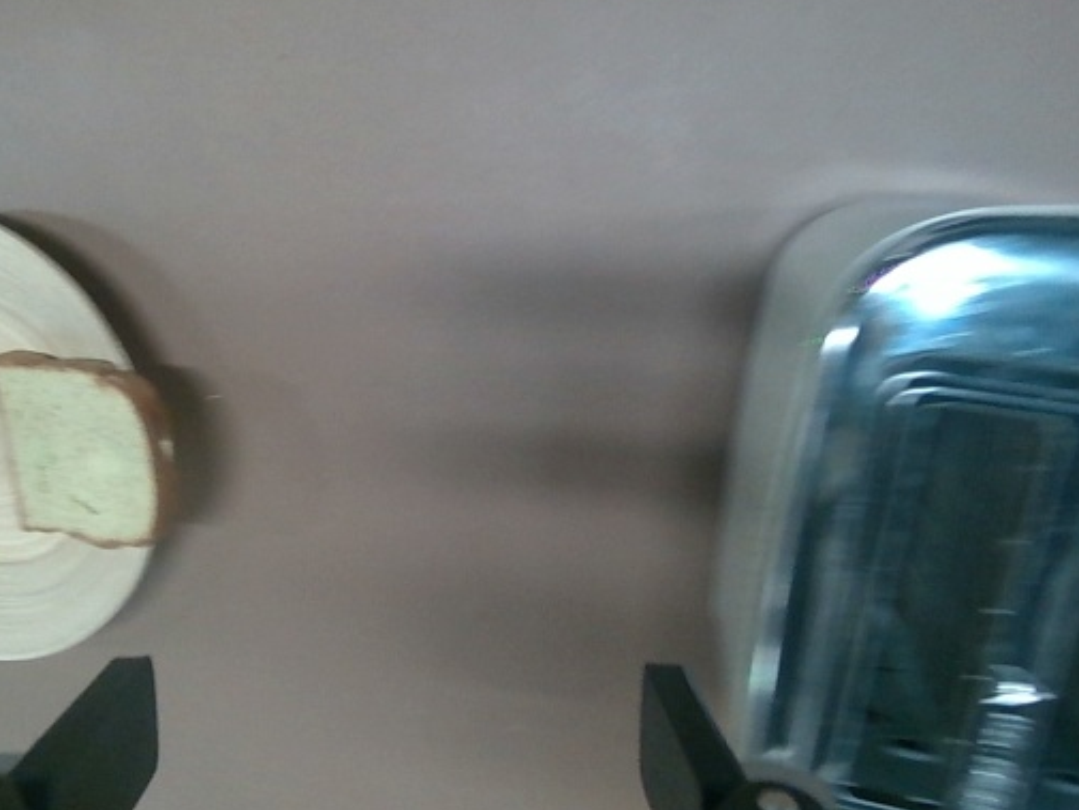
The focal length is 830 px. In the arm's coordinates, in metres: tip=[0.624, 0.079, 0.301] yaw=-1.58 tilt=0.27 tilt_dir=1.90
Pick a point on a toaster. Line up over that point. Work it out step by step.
Toaster: pixel (968, 550)
Spot straight below the gripper: (578, 378)
Gap right in the picture ≈ 0.141 m
Gap up in the picture ≈ -0.013 m
Picture right, in the arm's axes = (cos(yaw), sin(yaw)) = (cos(-1.58), sin(-1.58)) = (-0.009, -1.000)
Picture up, in the arm's axes = (-sin(yaw), cos(yaw)) = (1.000, -0.009)
Move = gap right · picture right + gap up · picture up = 0.141 · (-0.009, -1.000) + (-0.013) · (1.000, -0.009) = (-0.014, -0.141) m
Goal = tip + move = (0.624, 0.079) + (-0.014, -0.141) = (0.610, -0.062) m
Length of the move = √((-0.014)² + (-0.141)²) = 0.142 m
Lined up already (within 0.02 m)? 0.142 ≥ 0.02, so no
